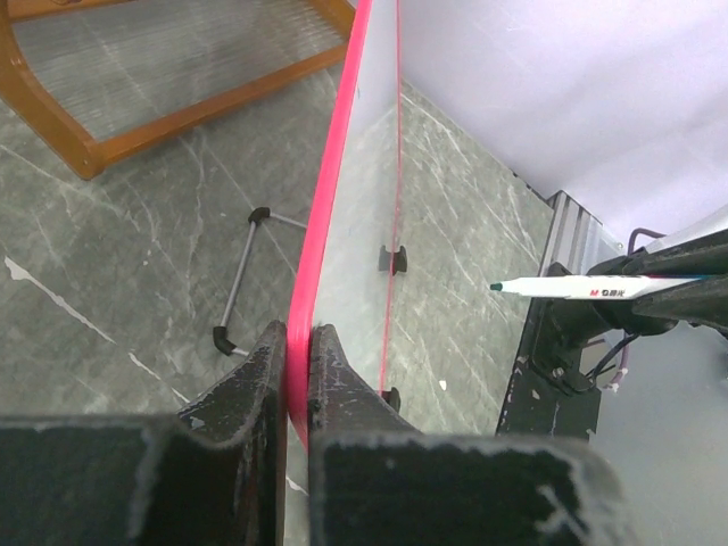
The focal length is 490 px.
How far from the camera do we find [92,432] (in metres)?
0.033

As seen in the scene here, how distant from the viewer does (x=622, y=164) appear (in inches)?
30.87

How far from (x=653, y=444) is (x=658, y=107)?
0.455 m

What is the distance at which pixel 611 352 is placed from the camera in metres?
0.655

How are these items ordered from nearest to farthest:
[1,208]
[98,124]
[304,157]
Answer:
[1,208] → [98,124] → [304,157]

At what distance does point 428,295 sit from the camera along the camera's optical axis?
0.556 m

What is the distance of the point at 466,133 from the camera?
0.784 meters

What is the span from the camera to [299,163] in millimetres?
551

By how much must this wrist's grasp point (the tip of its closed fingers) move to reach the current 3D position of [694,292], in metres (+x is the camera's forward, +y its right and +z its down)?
(0.055, 0.148, -0.011)

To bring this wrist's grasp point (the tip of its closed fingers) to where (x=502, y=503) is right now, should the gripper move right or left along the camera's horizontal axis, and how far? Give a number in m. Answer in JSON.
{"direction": "right", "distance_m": 0.027}

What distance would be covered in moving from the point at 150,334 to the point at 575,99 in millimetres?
682

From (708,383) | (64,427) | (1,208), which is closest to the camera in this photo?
(64,427)

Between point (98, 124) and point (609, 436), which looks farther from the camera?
point (609, 436)

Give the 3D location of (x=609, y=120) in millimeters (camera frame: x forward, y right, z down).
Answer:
(750, 360, -226)

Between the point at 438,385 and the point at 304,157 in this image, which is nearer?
the point at 438,385

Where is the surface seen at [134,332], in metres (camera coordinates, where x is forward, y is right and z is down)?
(0.362, -0.176, 0.046)

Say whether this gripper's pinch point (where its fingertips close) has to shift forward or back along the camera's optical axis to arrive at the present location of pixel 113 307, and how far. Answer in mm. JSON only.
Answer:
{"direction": "forward", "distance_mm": 215}

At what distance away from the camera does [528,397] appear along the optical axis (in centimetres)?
55.7

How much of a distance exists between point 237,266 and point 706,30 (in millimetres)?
650

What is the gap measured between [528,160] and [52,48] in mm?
691

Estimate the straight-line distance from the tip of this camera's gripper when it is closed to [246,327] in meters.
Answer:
0.281

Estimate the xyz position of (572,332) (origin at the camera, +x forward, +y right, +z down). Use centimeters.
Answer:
(61.4, 25.2, 7.2)

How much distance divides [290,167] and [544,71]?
0.437 meters

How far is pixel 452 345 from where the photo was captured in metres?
0.536

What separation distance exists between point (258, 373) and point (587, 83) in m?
0.775

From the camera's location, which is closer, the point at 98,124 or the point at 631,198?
the point at 98,124

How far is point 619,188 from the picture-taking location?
31.88 inches
